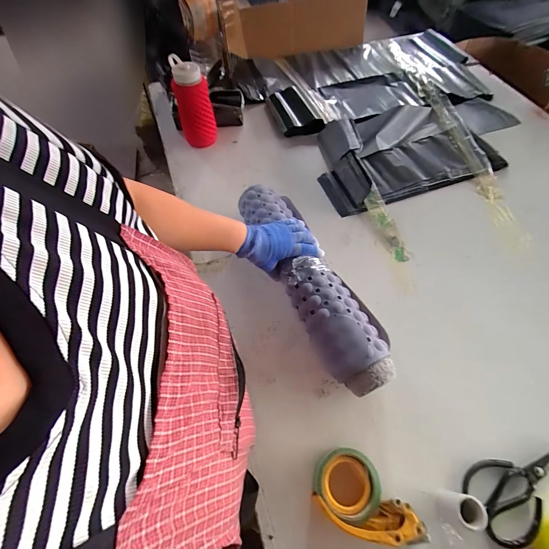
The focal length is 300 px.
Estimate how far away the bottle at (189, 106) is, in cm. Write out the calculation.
Edge pixels: (177, 55), (200, 148)
True size ≈ 27.2 cm
Size in pixels = √((200 - 177)² + (148 - 55)²) = 96 px
Depth = focal length · true size / size in pixels = 300 · 27.2 / 96 = 85.0 cm
